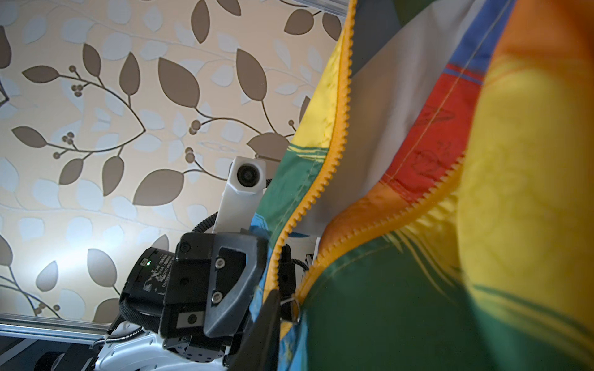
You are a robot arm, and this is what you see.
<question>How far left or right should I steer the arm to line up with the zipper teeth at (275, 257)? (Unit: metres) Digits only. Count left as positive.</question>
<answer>0.015</answer>
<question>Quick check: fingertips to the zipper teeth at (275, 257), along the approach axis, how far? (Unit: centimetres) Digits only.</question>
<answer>2.5</answer>
